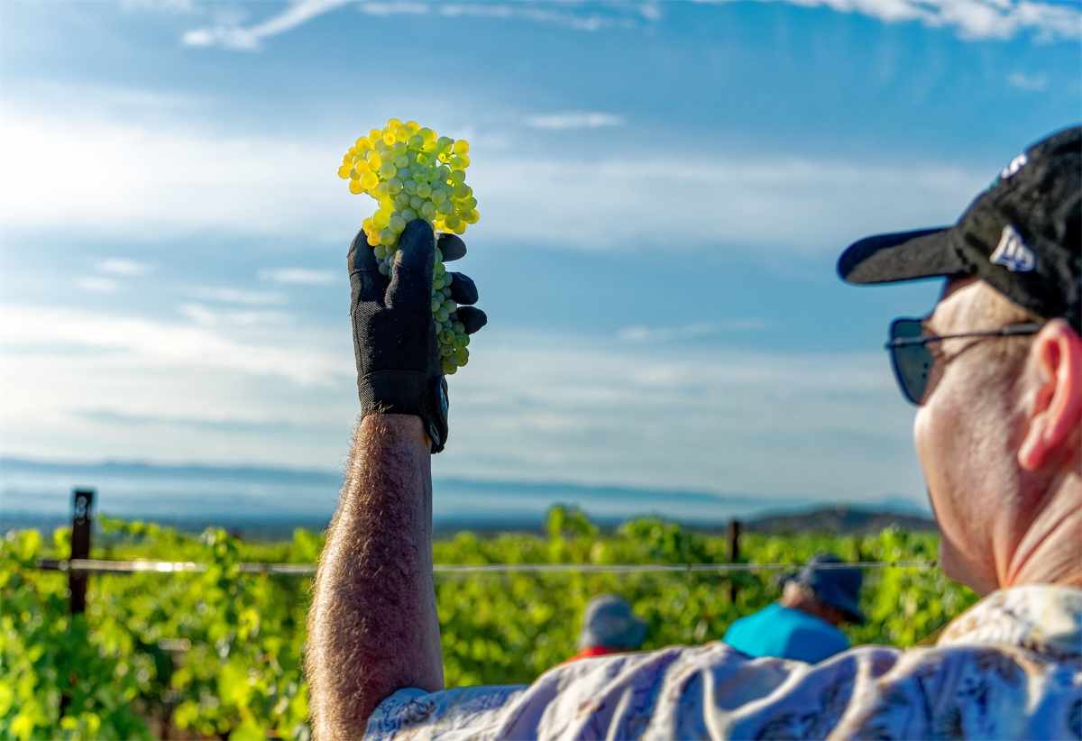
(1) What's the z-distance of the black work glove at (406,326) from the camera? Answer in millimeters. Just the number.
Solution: 1141
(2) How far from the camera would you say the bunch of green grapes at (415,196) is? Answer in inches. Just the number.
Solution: 46.6
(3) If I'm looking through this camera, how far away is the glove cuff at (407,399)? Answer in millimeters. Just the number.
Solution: 1122
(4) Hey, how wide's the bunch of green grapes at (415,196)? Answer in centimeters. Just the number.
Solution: 8.5
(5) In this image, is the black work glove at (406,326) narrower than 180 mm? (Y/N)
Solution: Y.
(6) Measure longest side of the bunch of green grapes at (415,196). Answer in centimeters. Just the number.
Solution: 19.8
